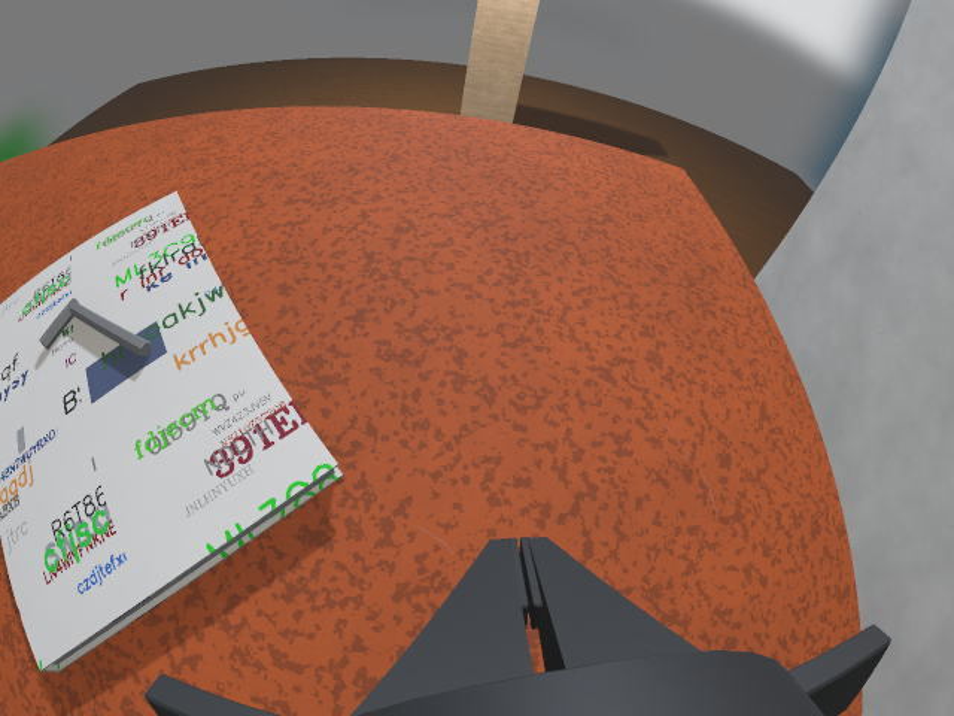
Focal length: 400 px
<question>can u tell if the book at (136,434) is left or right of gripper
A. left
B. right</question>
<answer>A</answer>
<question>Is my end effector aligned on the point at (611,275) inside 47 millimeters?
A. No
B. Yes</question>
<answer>A</answer>
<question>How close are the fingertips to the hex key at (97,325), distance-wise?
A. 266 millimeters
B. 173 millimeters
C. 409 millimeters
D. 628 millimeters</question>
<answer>B</answer>
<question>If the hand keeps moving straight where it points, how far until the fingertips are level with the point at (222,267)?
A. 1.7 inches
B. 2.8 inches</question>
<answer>B</answer>
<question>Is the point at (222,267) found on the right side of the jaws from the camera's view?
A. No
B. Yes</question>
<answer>A</answer>
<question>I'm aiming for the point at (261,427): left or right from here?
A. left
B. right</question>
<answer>A</answer>
